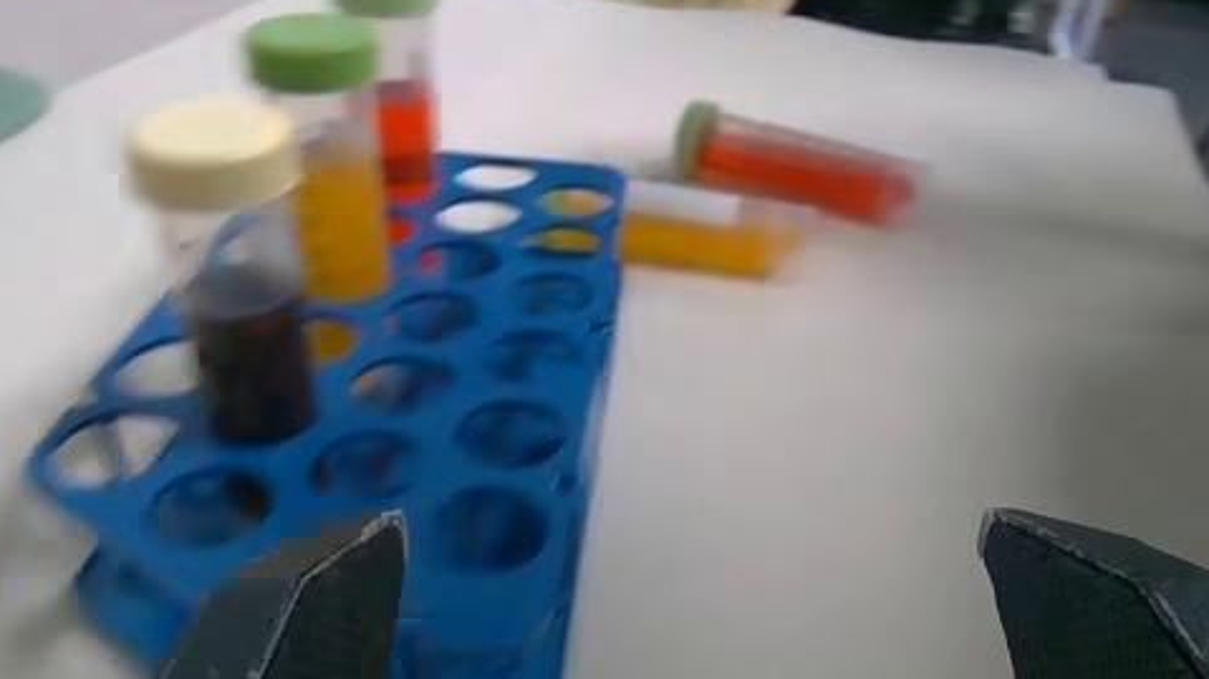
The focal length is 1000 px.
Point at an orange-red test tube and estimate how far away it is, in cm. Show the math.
Pixel: (730, 152)
Edge pixels: (678, 135), (908, 203)
Size in pixels = √((908 − 678)² + (203 − 135)²) = 240 px
Real size ≈ 11.2 cm
Depth = focal length × real size ÷ size in pixels = 1000 × 11.2 ÷ 240 = 46.7 cm
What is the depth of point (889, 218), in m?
0.46
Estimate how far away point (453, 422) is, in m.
0.26
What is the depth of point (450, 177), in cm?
37.6
